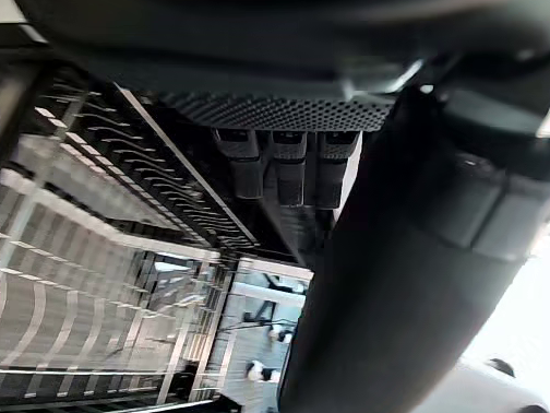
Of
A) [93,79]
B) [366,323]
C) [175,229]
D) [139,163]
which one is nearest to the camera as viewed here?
[366,323]

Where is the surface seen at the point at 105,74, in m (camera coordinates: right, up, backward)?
(-0.028, 0.022, -0.060)

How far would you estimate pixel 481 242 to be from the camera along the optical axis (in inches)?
1.86

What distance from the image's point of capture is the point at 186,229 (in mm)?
594

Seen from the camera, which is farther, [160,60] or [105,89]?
[105,89]

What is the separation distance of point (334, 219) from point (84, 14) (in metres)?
0.150

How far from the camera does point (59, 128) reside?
311 mm

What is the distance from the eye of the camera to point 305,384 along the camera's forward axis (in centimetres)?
7.8

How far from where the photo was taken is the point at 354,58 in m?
0.046

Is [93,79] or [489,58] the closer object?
[489,58]

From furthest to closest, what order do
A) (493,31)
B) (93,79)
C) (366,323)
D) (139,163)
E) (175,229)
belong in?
1. (175,229)
2. (139,163)
3. (93,79)
4. (366,323)
5. (493,31)

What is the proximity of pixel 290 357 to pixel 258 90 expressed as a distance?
0.218ft

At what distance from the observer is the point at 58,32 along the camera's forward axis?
0.175 feet

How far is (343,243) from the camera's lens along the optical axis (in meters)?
0.064

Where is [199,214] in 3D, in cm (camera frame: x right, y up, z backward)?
(-12.0, -1.3, -54.2)

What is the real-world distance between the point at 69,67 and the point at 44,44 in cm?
2.4

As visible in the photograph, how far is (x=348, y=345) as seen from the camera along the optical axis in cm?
6.5

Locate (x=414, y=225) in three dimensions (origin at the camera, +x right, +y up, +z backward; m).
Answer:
(0.023, -0.003, -0.051)

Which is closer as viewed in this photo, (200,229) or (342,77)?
(342,77)

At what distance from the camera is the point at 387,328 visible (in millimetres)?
59

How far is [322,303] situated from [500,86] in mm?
50

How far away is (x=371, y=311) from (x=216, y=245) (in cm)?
61.4
